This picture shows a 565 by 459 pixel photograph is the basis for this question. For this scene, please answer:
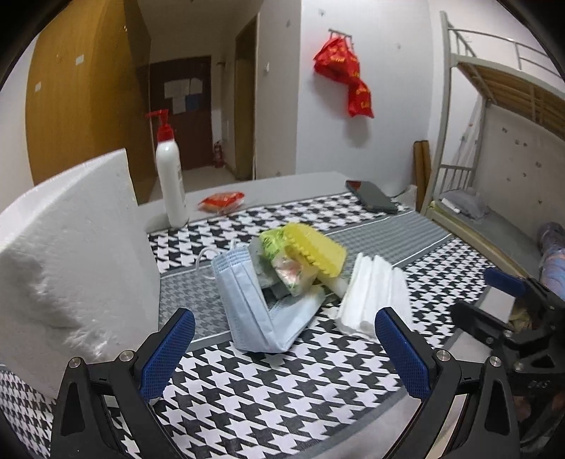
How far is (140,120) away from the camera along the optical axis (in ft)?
6.530

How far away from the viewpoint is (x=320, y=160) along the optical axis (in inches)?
56.21

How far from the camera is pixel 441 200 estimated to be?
1183 mm

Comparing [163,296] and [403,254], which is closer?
[163,296]

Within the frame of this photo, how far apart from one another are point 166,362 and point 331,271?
15.3 cm

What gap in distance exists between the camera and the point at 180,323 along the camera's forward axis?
0.091 meters

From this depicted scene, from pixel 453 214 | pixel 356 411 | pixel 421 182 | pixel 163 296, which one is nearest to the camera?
pixel 356 411

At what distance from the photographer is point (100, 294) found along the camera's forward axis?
9.1 cm

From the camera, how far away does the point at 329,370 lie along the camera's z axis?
6.27 inches

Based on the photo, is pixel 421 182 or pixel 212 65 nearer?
pixel 421 182

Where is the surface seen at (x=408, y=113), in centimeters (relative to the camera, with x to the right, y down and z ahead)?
(115.0, -122.2, 149.6)

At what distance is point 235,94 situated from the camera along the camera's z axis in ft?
7.080

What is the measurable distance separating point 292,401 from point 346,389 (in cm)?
4.5

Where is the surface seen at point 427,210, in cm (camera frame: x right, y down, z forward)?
(94.5, -23.0, 120.2)

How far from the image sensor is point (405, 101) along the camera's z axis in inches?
55.44

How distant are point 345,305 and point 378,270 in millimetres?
78

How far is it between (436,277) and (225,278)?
27.5 cm
